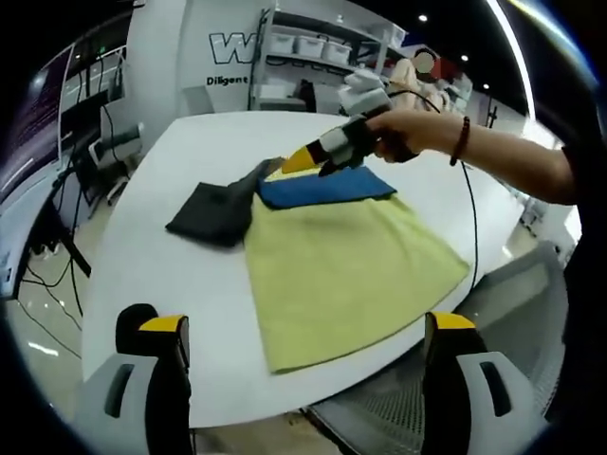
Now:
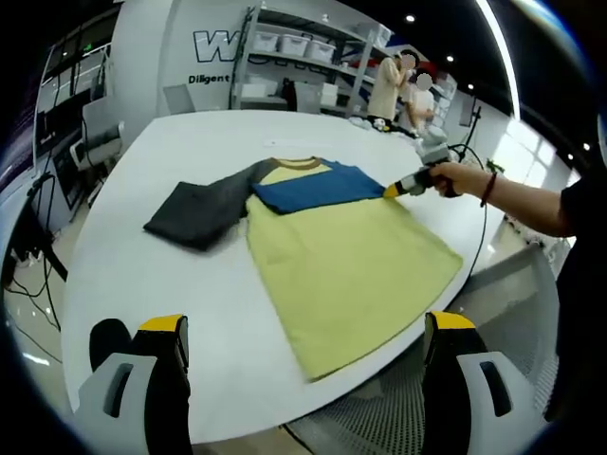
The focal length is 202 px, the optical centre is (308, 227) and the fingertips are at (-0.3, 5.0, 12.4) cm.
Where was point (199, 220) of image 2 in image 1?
[218, 218]
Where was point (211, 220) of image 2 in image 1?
[228, 218]
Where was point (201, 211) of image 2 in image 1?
[219, 210]
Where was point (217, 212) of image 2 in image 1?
[234, 211]
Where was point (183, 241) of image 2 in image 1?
[203, 238]
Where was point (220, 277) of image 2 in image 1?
[238, 272]
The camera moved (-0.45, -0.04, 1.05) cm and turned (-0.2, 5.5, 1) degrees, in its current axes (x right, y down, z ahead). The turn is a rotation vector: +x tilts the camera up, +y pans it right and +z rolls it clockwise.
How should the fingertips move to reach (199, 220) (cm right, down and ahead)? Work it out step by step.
Match in image 1: (218, 218)
Lens distortion: small
Corrected for the turn = (218, 218) rotated by (0.2, -5.5, -1) degrees = (193, 219)
Disparity in x = 193 - 199 = -6 px, too small to triangulate
Depth by eye ≈ 25.7 cm
Right of the camera ≈ -15.4 cm
Down from the camera ≈ -1.0 cm
Offset = (right, down, depth) - fingertips = (-15.4, -1.0, 25.7) - (-0.3, 5.0, 12.4) = (-15.1, -6.0, 13.3) cm
Between the fingers? no
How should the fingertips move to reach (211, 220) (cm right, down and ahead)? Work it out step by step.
Match in image 1: (228, 218)
Lens distortion: small
Corrected for the turn = (228, 218) rotated by (0.2, -5.5, -1) degrees = (204, 219)
Disparity in x = 204 - 211 = -7 px, too small to triangulate
Depth by eye ≈ 25.8 cm
Right of the camera ≈ -13.5 cm
Down from the camera ≈ -1.0 cm
Offset = (right, down, depth) - fingertips = (-13.5, -1.0, 25.8) - (-0.3, 5.0, 12.4) = (-13.2, -6.0, 13.4) cm
Between the fingers? no
